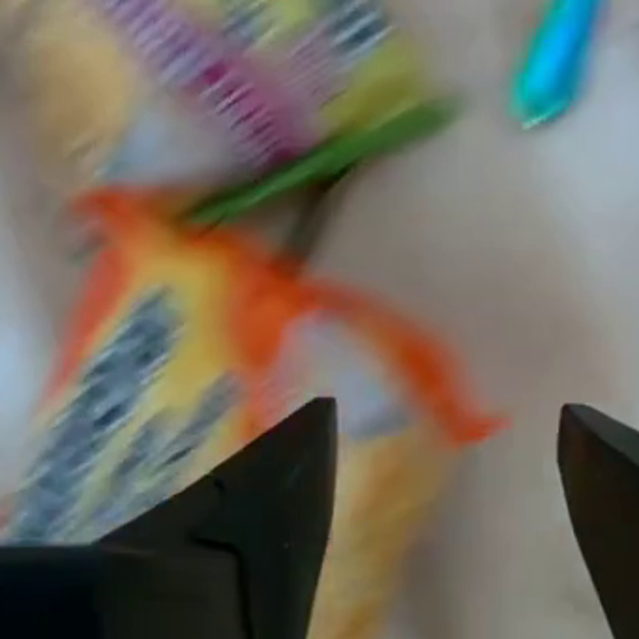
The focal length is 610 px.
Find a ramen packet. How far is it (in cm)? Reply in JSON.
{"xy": [195, 79], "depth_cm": 15.0}
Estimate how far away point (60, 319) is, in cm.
20.2
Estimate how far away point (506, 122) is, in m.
0.18
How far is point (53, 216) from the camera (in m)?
0.20
